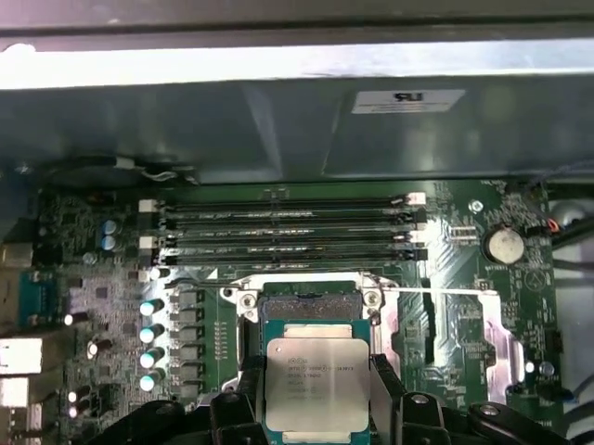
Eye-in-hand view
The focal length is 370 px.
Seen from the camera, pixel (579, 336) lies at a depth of 9 in.
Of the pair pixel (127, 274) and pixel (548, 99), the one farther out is pixel (127, 274).
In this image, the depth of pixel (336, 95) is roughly 4 in.
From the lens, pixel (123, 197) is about 9 in away.
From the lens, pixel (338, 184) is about 8 in away.
